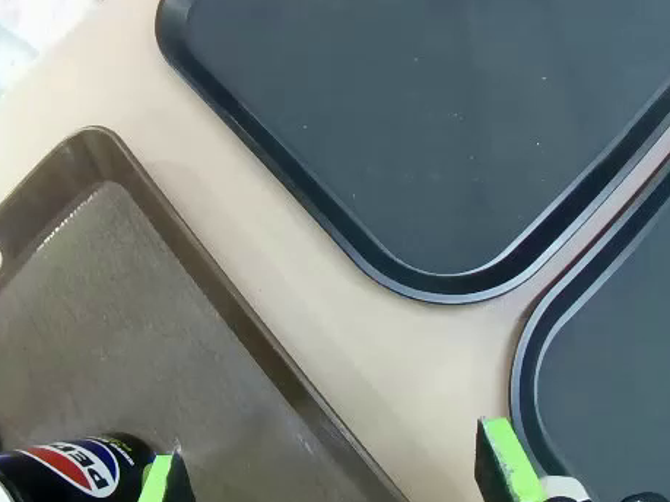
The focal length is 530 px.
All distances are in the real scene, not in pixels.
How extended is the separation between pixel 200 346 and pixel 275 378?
0.040m

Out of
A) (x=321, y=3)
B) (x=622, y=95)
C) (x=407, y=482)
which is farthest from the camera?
(x=321, y=3)

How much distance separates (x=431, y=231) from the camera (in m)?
0.246

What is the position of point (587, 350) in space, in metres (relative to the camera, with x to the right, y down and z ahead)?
(0.120, 0.045, 0.228)

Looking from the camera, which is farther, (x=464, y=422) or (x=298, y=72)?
(x=298, y=72)

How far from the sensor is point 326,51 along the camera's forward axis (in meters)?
0.270

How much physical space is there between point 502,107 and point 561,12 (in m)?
0.076

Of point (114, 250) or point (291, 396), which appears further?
point (114, 250)

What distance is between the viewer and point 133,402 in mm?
245

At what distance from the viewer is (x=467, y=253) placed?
242 millimetres

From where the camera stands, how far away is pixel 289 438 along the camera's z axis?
0.234 m

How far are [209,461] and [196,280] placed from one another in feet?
0.292

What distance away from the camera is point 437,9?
0.268 meters

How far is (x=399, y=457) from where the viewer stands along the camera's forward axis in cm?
22.9

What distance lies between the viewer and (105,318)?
10.03 inches

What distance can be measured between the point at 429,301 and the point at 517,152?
0.283 feet

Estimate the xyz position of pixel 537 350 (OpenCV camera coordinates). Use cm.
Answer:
(9.4, 4.5, 23.0)

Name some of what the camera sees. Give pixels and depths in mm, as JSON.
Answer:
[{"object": "brown handled tray", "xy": [110, 321], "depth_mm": 254}, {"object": "black Pepsi can", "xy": [37, 495], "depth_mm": 141}]
